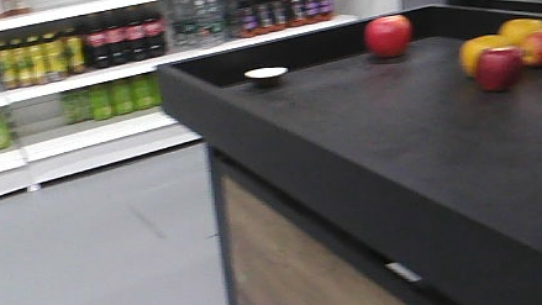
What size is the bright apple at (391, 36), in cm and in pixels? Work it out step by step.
Actual span ≈ 9.8 cm
Edges: (364, 36), (410, 36)
Span in pixels = 410 - 364 = 46 px
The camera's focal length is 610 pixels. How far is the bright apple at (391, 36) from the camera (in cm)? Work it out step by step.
Distance from the camera = focal length × actual span / span in pixels = 610 × 9.8 / 46 = 130.0 cm
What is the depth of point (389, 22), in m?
1.32
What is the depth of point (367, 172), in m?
0.68
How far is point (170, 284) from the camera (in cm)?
201.3
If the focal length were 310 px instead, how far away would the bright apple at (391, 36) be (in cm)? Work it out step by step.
Distance from the camera = focal length × actual span / span in pixels = 310 × 9.8 / 46 = 66.0 cm
